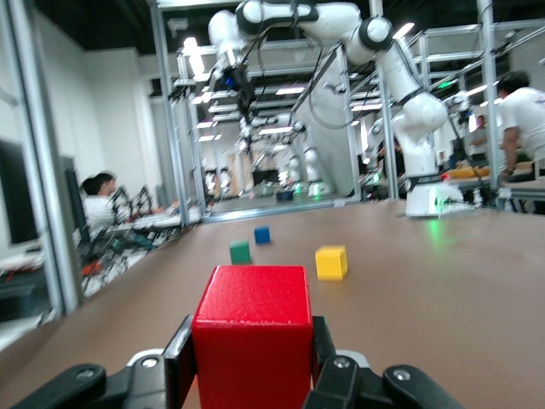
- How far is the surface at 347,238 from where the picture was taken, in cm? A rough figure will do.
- Around 98 cm.
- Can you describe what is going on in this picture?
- A gripper is holding a red block above a brown tabletop, with green, blue and yellow blocks resting farther back. A white robot arm stands on the far side of the table. Behind it are metal frames, more robotic equipment and several people in a bright indoor workspace.
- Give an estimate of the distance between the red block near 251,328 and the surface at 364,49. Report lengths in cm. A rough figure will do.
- Around 115 cm.
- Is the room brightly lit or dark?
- The room is brightly lit, with white lights overhead.
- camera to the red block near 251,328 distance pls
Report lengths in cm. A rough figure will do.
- Around 13 cm.
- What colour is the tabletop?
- The tabletop is brown.
